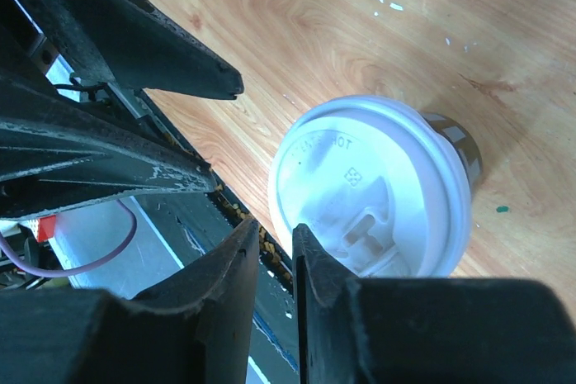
What about the white lid, within 0.018 m of the jaw tips? (Y/N) N
